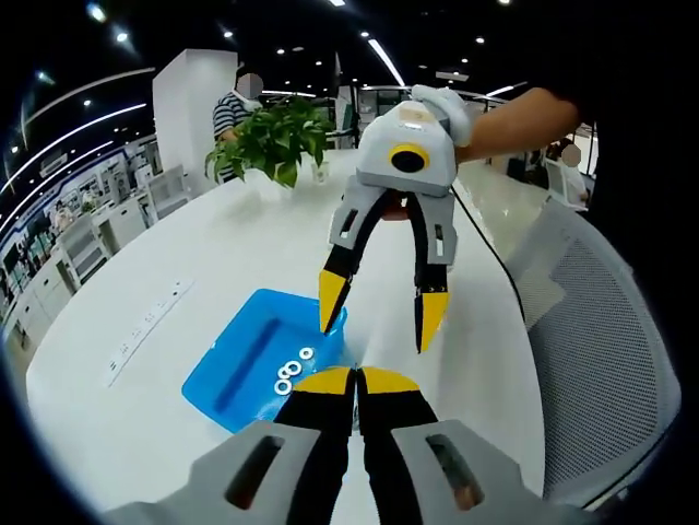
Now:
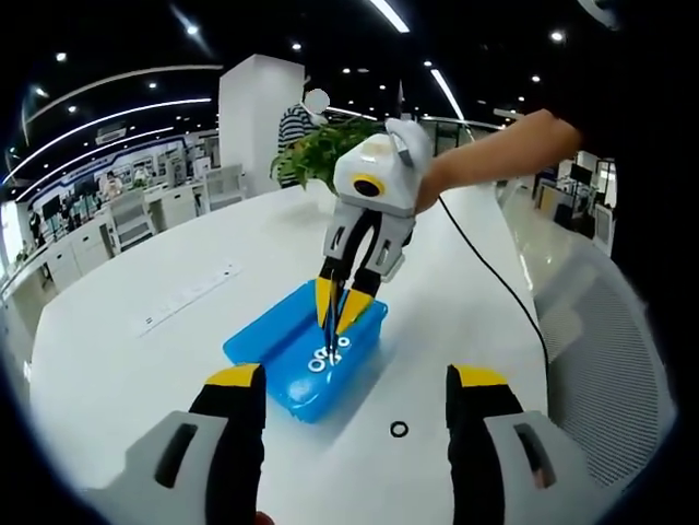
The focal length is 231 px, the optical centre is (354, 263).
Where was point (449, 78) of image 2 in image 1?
[387, 46]
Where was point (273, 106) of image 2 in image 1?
[207, 99]
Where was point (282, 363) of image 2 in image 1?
[247, 391]
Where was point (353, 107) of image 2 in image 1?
[289, 87]
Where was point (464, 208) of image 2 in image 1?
hidden
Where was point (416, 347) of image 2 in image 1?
[387, 343]
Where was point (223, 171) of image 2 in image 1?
[166, 175]
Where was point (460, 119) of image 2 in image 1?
[401, 86]
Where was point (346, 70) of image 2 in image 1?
[281, 51]
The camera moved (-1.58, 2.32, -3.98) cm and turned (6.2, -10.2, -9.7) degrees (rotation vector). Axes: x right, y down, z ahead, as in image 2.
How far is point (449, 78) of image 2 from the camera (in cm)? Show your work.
Match in image 1: (387, 46)
Lens distortion: too large to triangulate
Depth by eye ~ 313.5 cm
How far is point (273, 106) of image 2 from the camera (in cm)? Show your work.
Match in image 1: (207, 99)
Lens distortion: too large to triangulate
Depth by eye ~ 269.5 cm
